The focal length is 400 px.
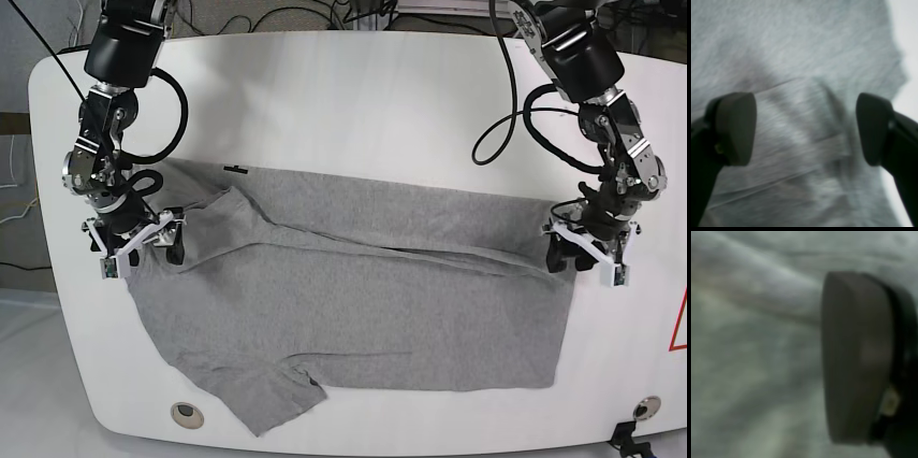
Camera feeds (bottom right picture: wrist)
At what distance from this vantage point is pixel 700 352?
0.157 m

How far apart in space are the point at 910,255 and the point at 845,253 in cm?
3.3

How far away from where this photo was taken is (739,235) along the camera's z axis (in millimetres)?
173

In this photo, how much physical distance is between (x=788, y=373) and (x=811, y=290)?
0.036m

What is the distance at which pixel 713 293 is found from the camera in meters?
0.164

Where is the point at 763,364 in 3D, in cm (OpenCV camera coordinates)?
(-1.7, 0.8, 16.2)

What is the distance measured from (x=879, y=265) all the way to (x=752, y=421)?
0.308ft

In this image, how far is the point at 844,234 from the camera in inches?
7.51

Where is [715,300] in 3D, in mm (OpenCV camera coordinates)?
(-38, -19, 163)

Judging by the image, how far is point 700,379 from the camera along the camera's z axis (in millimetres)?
154

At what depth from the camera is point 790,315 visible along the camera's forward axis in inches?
6.65

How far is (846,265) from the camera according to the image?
18.7 cm

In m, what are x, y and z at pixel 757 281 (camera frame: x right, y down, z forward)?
(-0.020, -0.027, 0.165)

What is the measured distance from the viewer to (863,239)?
0.193 meters

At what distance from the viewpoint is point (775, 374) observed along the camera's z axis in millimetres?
162
